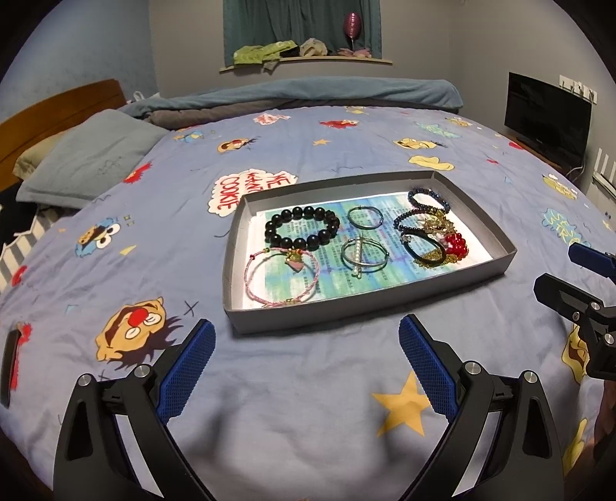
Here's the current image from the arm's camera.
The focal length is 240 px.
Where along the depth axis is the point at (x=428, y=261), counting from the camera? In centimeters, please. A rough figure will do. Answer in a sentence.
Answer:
The distance from the camera to the point at (x=428, y=261) is 23 cm.
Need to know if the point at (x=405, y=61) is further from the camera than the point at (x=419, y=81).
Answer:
Yes
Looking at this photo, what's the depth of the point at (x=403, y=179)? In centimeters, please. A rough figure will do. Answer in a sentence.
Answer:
Relative to the camera, the point at (x=403, y=179) sits at a depth of 32 cm.
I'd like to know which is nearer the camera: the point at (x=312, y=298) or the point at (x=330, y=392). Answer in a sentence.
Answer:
Checking the point at (x=312, y=298) against the point at (x=330, y=392), the one with less depth is the point at (x=330, y=392).
